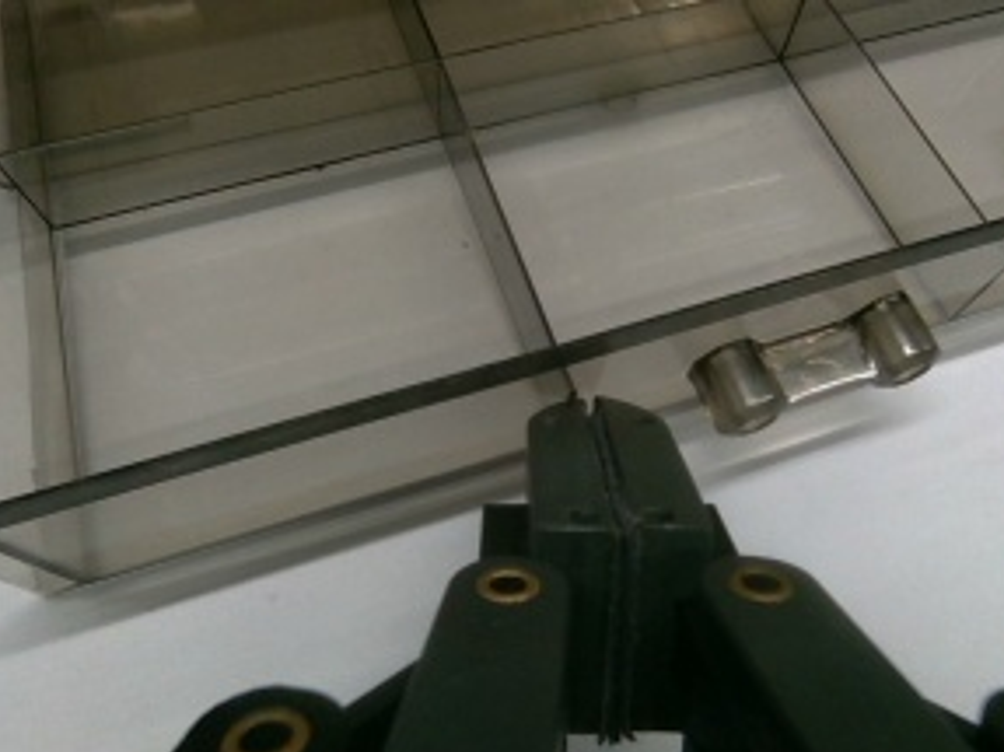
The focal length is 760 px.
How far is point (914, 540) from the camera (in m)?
0.115
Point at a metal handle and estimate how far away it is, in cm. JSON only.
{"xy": [816, 362], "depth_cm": 9.7}
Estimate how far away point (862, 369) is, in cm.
9.7
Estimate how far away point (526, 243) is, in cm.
13.8
